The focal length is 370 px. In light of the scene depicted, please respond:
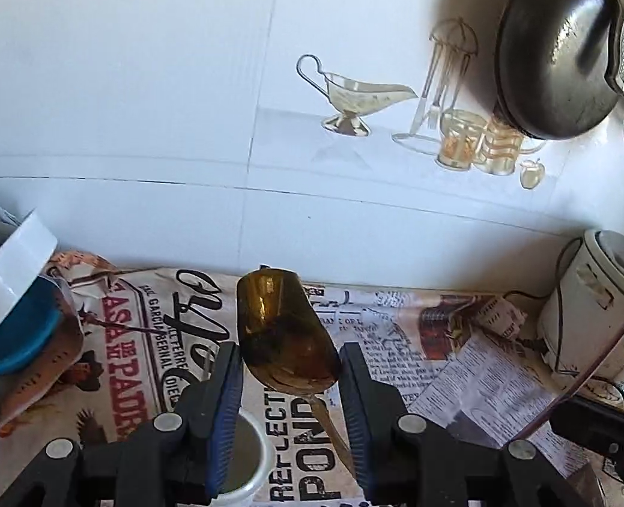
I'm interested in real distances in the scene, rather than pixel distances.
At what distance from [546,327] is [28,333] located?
726 millimetres

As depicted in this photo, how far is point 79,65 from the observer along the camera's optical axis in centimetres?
28.6

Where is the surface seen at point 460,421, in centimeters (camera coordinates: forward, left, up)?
(40.1, -18.8, -20.7)

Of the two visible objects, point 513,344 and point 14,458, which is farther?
point 513,344

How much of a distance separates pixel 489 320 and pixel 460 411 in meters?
0.182

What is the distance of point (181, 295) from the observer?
45.6 cm

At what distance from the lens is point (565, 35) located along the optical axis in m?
0.258

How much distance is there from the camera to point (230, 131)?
1.196 feet

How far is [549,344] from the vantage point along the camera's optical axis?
493 millimetres

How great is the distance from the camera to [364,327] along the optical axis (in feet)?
1.670

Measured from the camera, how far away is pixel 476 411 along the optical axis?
41.8 cm

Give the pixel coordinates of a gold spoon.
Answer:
(286, 340)

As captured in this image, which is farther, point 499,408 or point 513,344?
point 513,344

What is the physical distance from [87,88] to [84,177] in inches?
4.21

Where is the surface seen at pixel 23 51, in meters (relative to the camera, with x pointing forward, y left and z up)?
(0.256, 0.302, 0.219)

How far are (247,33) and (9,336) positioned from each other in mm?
402

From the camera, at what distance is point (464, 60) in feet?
1.138

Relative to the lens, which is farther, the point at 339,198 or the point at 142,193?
the point at 339,198
